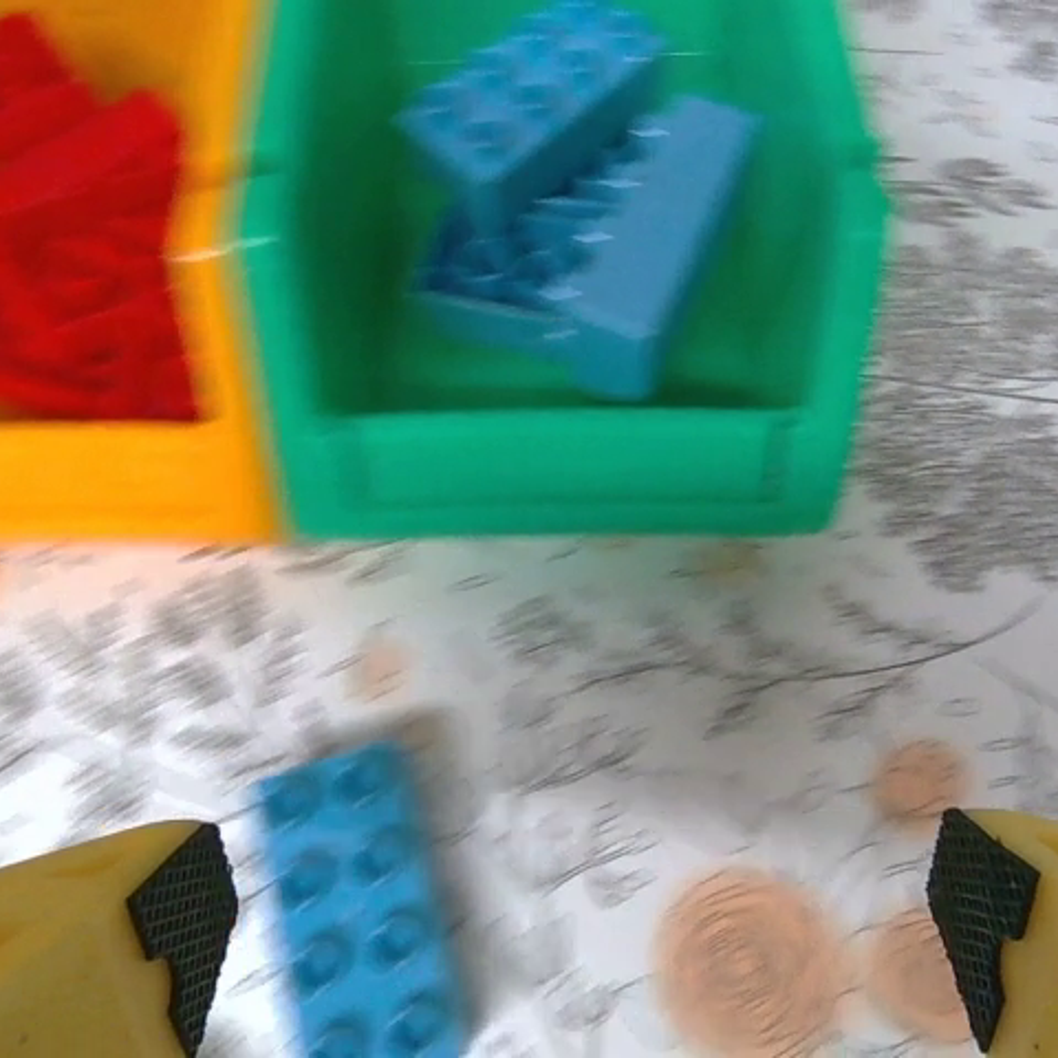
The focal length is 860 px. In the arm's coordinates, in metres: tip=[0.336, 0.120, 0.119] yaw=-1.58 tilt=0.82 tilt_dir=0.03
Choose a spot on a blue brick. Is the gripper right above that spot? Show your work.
Blue brick: pixel (375, 990)
Going straight down, the gripper lands at: (596, 866)
Gap right in the image ≈ -0.043 m
Gap up in the image ≈ -0.022 m
Image right, in the arm's axes = (cos(yaw), sin(yaw)) = (cos(-1.58), sin(-1.58)) = (-0.009, -1.000)
Image up, in the arm's axes = (-sin(yaw), cos(yaw)) = (1.000, -0.009)
Move = gap right · image right + gap up · image up = -0.043 · (-0.009, -1.000) + (-0.022) · (1.000, -0.009) = (-0.022, 0.043) m
Target = tip + move = (0.336, 0.120) + (-0.022, 0.043) = (0.314, 0.163) m
Distance to move = √((-0.022)² + 0.043²) = 0.048 m
Lined up (within 0.02 m)? 0.048 ≥ 0.02, so no
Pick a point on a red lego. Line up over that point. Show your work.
Red lego: pixel (7, 89)
Going straight down, the gripper lands at: (596, 866)
Gap right in the image ≈ -0.147 m
Gap up in the image ≈ 0.189 m
Image right, in the arm's axes = (cos(yaw), sin(yaw)) = (cos(-1.58), sin(-1.58)) = (-0.009, -1.000)
Image up, in the arm's axes = (-sin(yaw), cos(yaw)) = (1.000, -0.009)
Move = gap right · image right + gap up · image up = -0.147 · (-0.009, -1.000) + 0.189 · (1.000, -0.009) = (0.190, 0.145) m
Target = tip + move = (0.336, 0.120) + (0.190, 0.145) = (0.526, 0.265) m
Distance to move = √(0.190² + 0.145²) = 0.239 m
Lined up before the move (within 0.02 m)? 0.239 ≥ 0.02, so no
